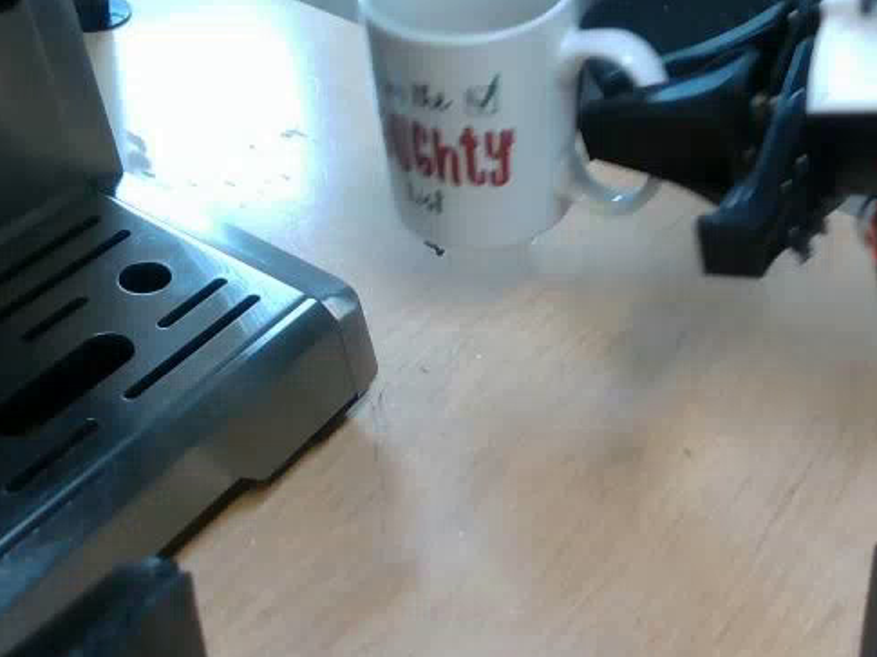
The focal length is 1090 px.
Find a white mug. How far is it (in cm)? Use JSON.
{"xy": [462, 107], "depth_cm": 39.2}
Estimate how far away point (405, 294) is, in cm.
50.6
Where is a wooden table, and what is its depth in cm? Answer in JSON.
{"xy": [633, 469], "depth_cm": 44.1}
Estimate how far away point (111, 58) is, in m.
0.629
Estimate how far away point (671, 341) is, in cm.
50.1
